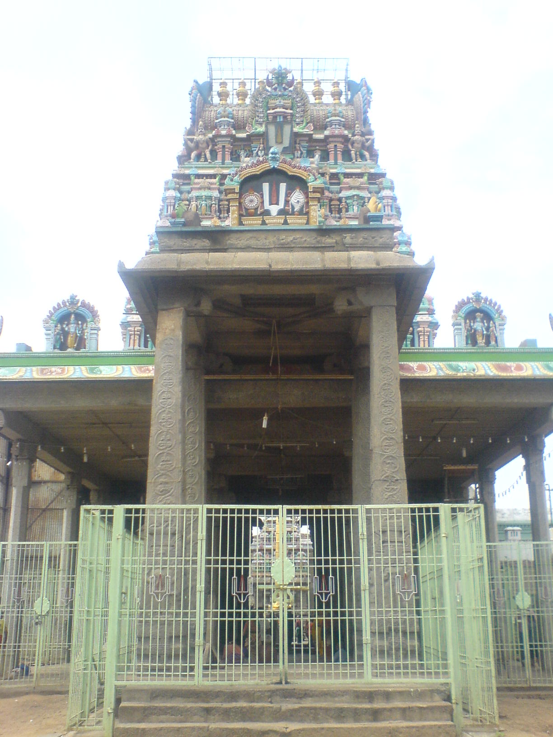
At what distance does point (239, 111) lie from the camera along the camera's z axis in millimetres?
38906

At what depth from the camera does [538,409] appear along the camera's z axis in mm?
18141

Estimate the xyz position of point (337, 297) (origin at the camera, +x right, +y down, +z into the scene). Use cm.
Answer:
(94, -109, 1182)

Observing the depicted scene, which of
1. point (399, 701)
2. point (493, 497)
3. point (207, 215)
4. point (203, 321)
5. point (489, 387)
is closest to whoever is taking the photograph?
point (399, 701)

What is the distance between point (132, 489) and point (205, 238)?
58.3ft

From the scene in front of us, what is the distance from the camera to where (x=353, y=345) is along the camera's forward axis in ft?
48.0

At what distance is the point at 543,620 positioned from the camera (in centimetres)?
1522

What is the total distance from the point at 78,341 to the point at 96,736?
1679cm

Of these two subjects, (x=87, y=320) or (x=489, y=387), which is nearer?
(x=489, y=387)

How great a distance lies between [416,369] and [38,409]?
8617mm

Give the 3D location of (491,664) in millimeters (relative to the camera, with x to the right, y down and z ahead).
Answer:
(2464, 3389, 8781)

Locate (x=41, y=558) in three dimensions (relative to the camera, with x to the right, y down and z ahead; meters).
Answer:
(-8.64, 7.01, 28.23)

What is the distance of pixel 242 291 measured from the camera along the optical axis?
11.9 metres

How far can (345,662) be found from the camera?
31.3 feet

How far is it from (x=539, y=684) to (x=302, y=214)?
907 centimetres

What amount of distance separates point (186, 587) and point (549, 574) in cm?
788

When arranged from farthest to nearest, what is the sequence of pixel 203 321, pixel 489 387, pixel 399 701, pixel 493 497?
pixel 493 497, pixel 489 387, pixel 203 321, pixel 399 701

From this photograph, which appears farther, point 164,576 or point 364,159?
point 364,159

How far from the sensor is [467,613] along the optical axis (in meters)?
9.35

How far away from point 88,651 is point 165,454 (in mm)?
2720

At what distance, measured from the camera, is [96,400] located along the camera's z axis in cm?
1725

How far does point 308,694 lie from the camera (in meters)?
8.57
